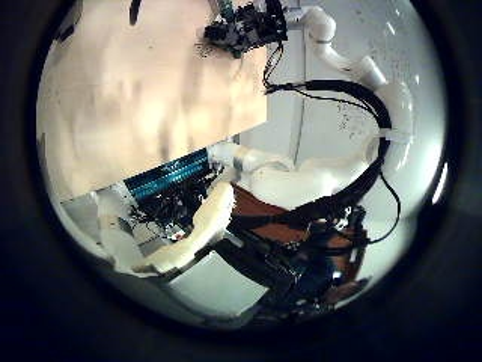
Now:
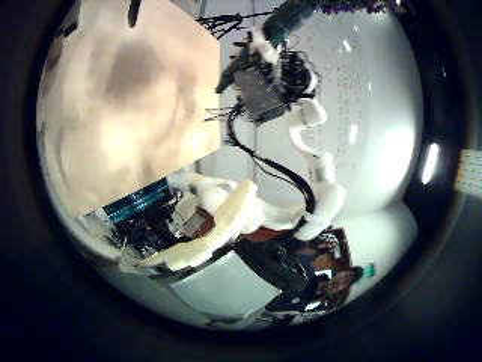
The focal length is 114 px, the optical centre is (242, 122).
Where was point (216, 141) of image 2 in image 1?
[264, 110]
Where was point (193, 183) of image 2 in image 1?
[237, 157]
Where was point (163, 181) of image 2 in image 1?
[202, 153]
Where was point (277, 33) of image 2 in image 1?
moved
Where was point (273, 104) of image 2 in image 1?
moved
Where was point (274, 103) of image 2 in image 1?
moved
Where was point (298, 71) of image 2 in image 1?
moved
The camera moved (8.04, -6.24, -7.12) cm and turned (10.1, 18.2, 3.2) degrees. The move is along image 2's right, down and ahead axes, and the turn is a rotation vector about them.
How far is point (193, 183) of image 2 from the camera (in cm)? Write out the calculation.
Match in image 1: (237, 157)
Lens distortion: too large to triangulate
Depth ~ 40.6 cm
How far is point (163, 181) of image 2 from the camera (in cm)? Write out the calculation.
Match in image 1: (202, 153)
Lens distortion: too large to triangulate
Depth ~ 40.0 cm
